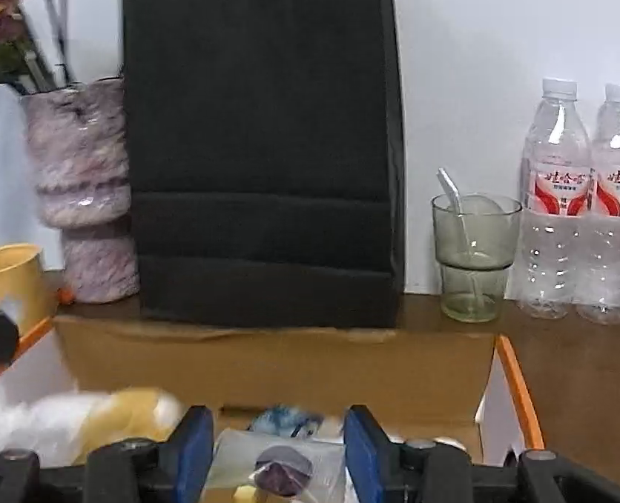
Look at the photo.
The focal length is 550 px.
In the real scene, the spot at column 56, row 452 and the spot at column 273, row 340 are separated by 16 cm, point to point.
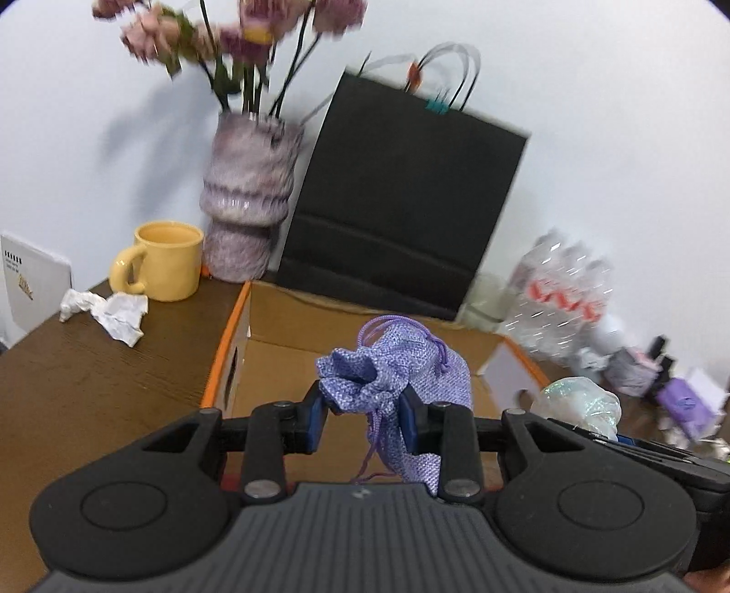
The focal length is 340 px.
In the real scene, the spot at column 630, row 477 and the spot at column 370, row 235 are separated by 41 cm, point to point.
